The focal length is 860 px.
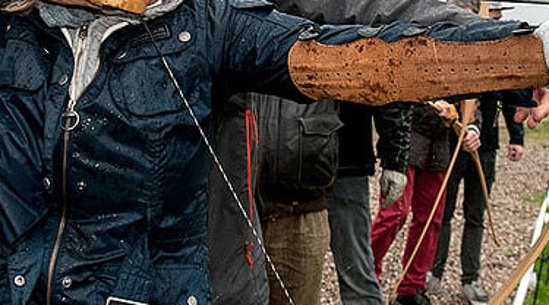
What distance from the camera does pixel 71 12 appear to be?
155 centimetres

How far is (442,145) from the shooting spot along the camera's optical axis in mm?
5163

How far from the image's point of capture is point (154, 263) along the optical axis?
1.58m

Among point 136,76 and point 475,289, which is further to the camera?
point 475,289

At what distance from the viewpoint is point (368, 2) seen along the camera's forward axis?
1.94 m

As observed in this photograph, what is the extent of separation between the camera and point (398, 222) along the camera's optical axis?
5.21m

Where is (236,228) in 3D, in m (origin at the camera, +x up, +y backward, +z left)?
(-0.18, -2.07, 0.09)

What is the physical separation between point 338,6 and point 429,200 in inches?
138

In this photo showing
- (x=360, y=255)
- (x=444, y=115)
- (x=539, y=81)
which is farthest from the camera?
(x=444, y=115)

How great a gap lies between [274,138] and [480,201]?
3045 millimetres

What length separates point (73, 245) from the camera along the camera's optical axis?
4.99ft

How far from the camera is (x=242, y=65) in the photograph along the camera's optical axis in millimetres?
1620

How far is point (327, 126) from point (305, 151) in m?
0.13

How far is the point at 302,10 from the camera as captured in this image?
213 cm

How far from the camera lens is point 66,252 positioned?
4.98ft

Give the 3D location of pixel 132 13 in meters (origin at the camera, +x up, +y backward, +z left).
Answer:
(0.25, -1.54, 0.26)

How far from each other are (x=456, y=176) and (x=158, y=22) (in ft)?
13.9

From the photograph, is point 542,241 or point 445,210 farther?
point 445,210

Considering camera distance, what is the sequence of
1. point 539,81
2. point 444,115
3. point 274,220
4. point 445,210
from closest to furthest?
point 539,81
point 274,220
point 444,115
point 445,210

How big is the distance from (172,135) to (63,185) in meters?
0.20

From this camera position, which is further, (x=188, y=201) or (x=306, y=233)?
(x=306, y=233)

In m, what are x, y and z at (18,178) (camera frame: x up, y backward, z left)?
(-0.04, -1.53, 0.44)

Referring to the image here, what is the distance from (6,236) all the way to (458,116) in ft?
12.9
